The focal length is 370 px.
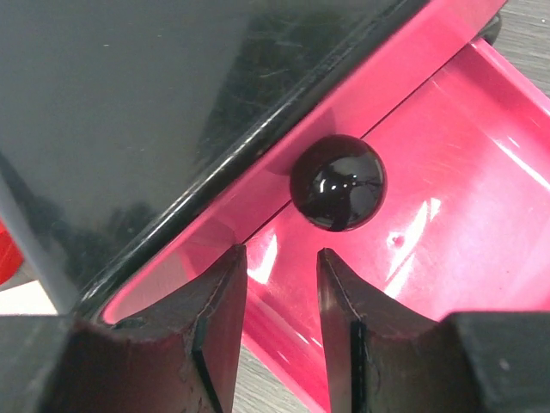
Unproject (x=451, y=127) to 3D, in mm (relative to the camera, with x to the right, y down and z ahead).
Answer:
(93, -41, 191)

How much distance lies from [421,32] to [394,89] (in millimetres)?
28

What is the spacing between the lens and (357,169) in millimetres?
106

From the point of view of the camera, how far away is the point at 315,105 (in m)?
0.092

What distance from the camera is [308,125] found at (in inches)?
3.82

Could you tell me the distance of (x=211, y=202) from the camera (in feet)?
0.319

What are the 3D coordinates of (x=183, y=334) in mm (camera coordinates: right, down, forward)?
(-16, 22, 64)

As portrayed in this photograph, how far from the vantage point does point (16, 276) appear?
34.3 centimetres

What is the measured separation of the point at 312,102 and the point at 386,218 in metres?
0.125

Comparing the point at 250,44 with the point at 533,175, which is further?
the point at 533,175

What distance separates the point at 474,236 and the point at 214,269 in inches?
5.70

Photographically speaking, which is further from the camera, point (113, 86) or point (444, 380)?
point (113, 86)

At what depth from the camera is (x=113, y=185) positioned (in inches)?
3.98

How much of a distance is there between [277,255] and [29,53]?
0.147 metres

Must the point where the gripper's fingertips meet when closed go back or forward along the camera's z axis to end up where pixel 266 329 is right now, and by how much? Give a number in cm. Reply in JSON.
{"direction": "forward", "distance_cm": 5.0}

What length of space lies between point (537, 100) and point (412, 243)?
87mm

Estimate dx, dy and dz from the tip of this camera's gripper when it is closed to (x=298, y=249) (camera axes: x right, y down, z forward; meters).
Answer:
(0.012, 0.005, 0.064)

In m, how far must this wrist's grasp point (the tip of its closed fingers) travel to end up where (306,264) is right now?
0.066

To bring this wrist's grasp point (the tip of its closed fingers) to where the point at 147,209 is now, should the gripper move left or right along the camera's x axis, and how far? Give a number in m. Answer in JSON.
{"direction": "left", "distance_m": 0.035}

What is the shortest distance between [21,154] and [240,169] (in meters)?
0.069

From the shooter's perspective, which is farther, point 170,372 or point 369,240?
point 369,240

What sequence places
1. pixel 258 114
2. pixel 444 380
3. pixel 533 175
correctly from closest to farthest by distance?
pixel 444 380 → pixel 258 114 → pixel 533 175

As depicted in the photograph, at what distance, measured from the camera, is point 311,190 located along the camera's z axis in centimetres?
10.9

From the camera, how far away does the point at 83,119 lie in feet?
0.348

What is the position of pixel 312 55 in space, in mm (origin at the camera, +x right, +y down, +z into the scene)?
(9, -36, 88)

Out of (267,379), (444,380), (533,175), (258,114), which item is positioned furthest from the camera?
(267,379)

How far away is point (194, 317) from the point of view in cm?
7.9
